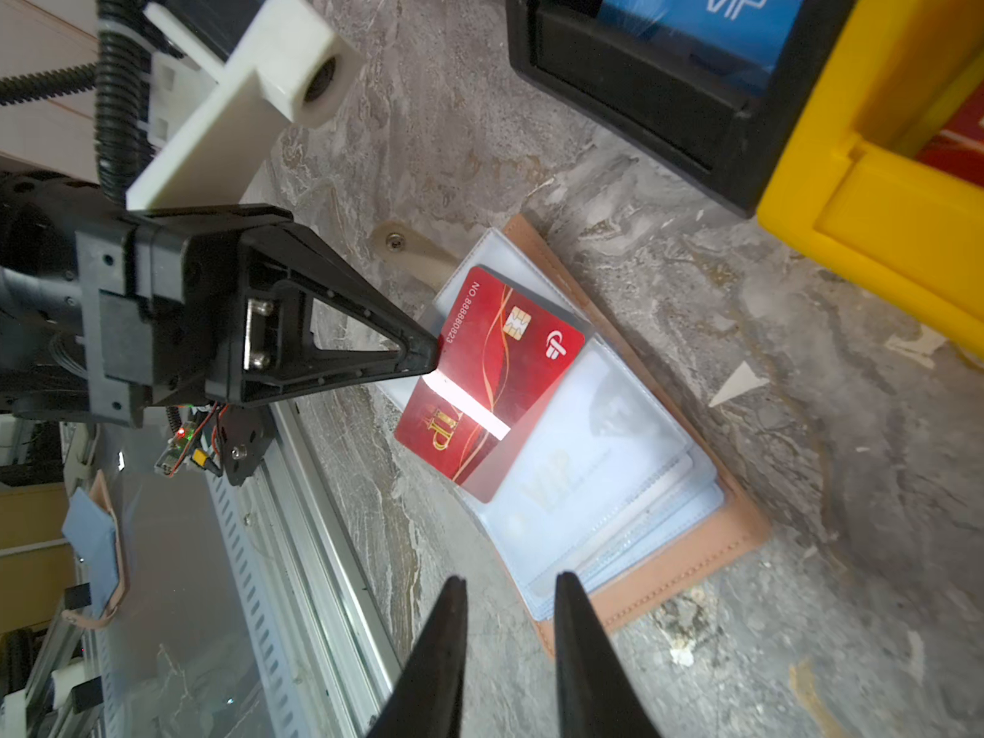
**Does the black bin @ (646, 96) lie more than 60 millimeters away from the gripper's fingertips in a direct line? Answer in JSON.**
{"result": true}

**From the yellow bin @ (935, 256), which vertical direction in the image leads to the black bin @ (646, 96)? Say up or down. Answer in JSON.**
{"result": "up"}

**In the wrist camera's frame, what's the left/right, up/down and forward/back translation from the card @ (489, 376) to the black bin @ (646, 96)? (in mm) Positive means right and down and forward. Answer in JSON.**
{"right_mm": 53, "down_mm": -86, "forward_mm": -33}

